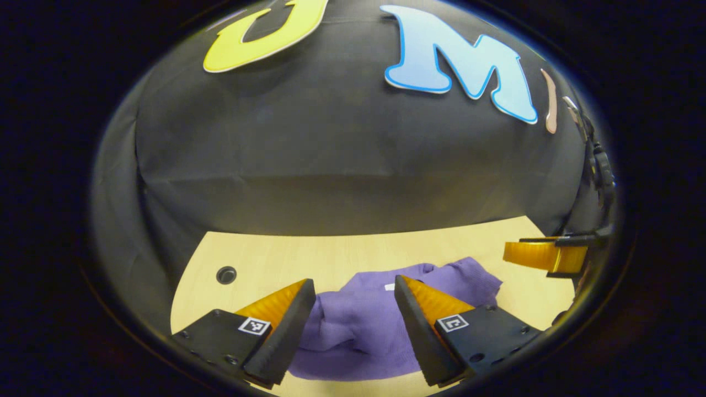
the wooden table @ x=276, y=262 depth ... 0.360 m
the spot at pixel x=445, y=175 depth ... 0.340 m
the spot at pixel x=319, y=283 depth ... 0.321 m
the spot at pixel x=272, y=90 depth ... 0.246 m
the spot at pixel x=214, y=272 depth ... 0.300 m
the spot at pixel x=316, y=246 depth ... 0.411 m
